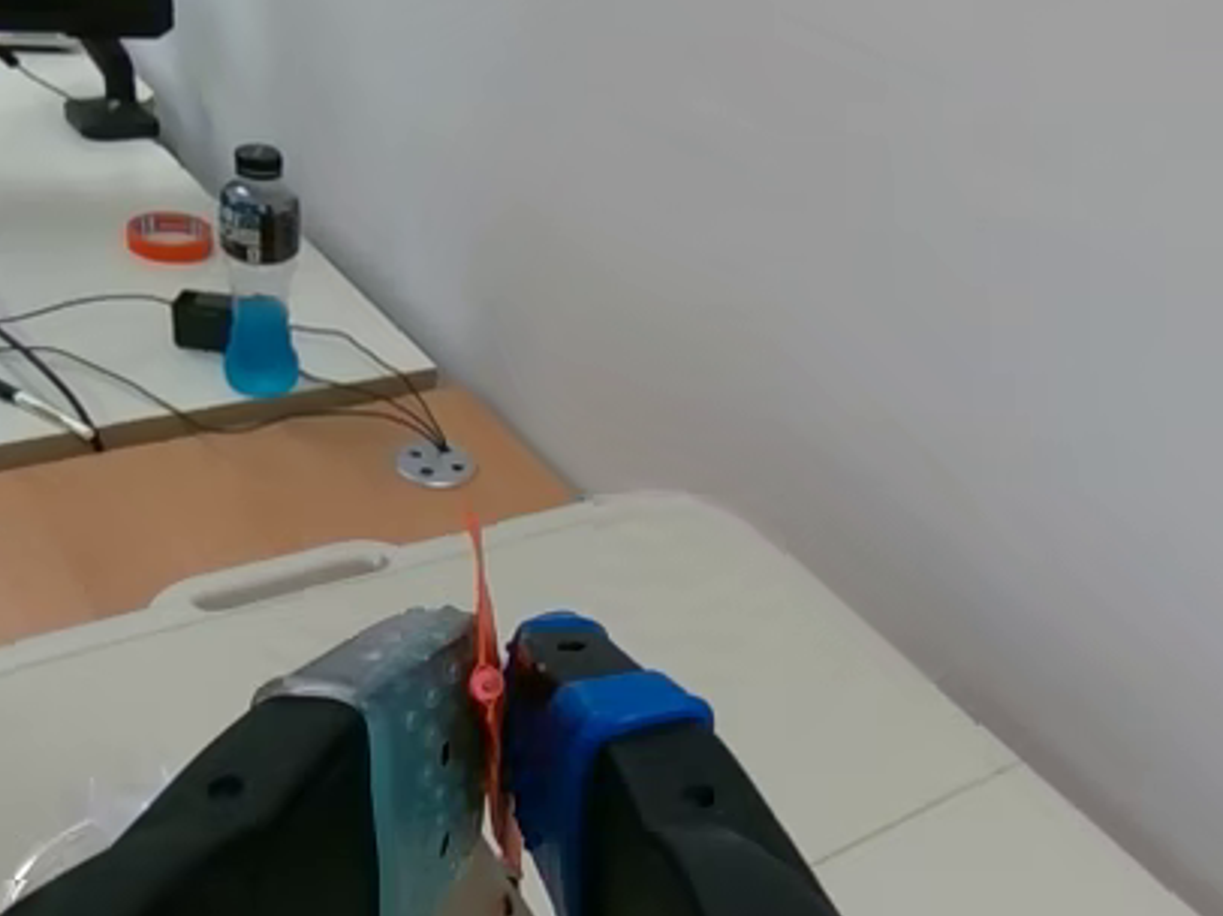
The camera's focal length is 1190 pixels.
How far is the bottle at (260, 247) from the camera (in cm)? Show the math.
Physical size ≈ 22.6 cm
Opposite edges: (260, 146), (260, 396)
Size in pixels = 396 − 146 = 250 px
Distance = focal length × physical size ÷ size in pixels = 1190 × 22.6 ÷ 250 = 107.6 cm
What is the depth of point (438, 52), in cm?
106.4
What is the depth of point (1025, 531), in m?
0.720
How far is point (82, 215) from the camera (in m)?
1.325
